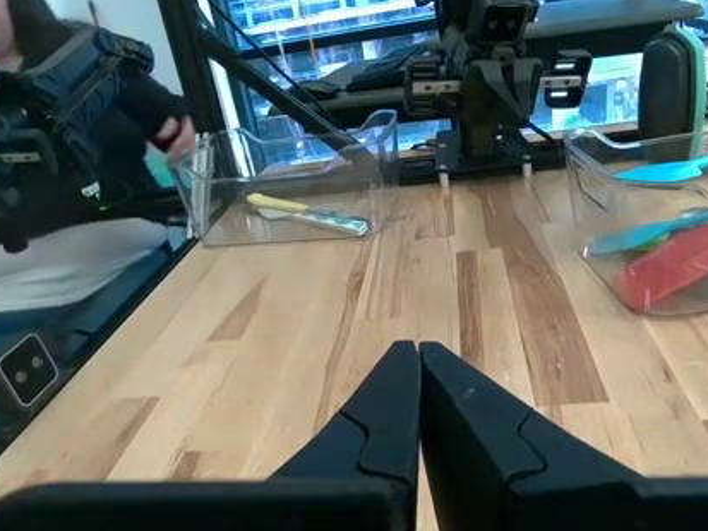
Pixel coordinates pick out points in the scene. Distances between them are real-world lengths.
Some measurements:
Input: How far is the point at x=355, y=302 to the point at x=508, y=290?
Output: 13.2 cm.
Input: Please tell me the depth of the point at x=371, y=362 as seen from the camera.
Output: 41.1 cm.
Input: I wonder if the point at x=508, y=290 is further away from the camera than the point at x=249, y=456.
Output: Yep.
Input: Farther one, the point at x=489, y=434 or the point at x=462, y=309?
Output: The point at x=462, y=309.
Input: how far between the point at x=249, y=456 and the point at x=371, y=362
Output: 11.2 cm.
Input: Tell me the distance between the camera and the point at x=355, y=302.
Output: 49.4 cm.
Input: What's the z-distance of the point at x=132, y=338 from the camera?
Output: 50.4 cm.
